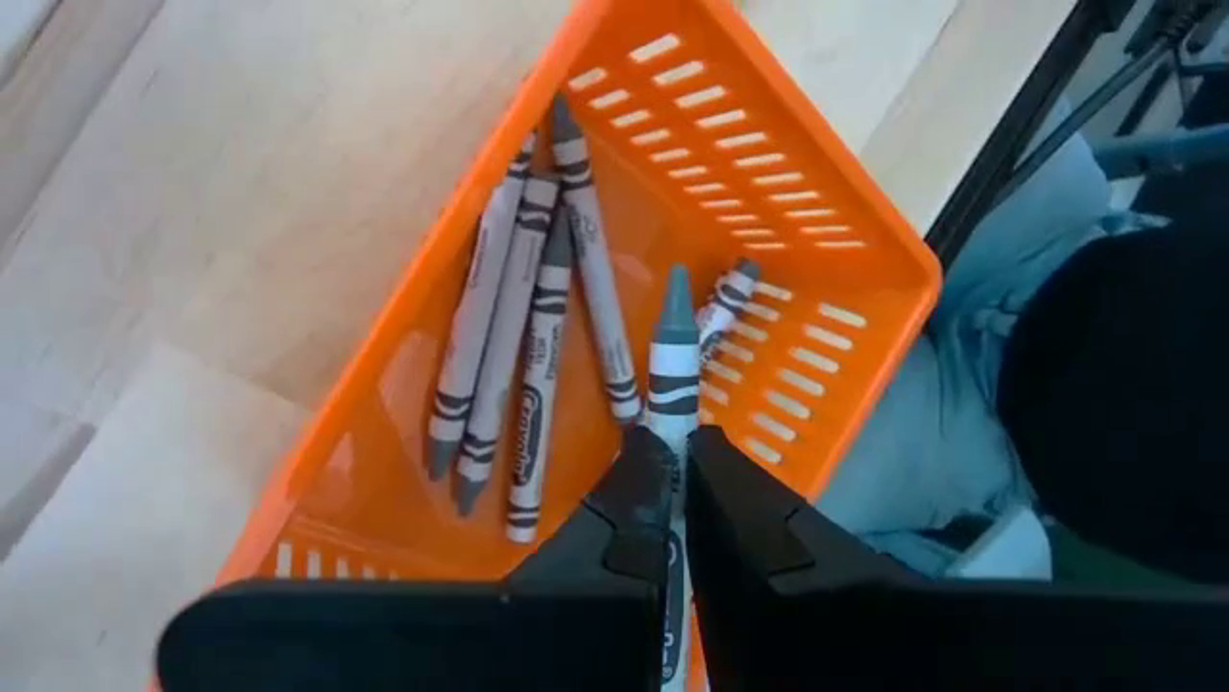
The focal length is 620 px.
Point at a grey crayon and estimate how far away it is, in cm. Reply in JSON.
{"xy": [481, 441], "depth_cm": 16.3}
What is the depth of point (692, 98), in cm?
12.9
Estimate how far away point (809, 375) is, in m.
0.166
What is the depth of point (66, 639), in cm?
13.6
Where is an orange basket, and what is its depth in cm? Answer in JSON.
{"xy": [732, 175], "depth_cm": 15.0}
